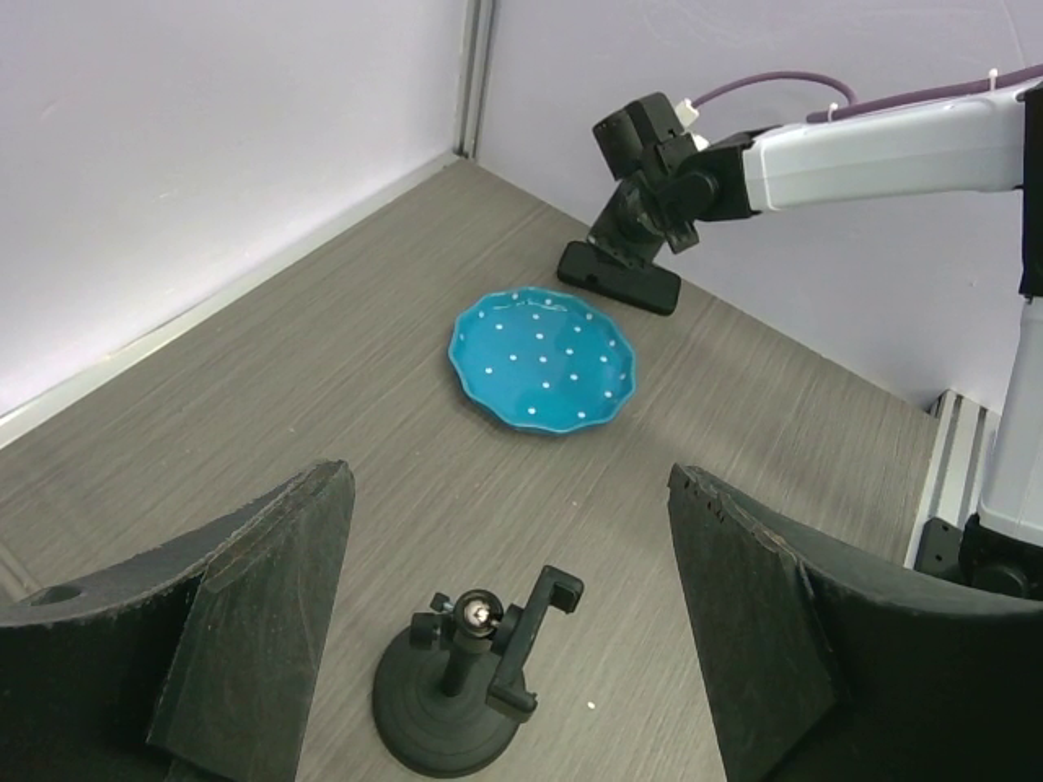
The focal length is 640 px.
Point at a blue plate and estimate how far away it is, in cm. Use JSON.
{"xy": [538, 357], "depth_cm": 68.3}
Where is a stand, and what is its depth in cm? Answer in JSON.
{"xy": [450, 707], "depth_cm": 45.0}
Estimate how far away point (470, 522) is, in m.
0.56
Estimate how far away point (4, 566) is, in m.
0.47
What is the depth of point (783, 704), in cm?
8.7
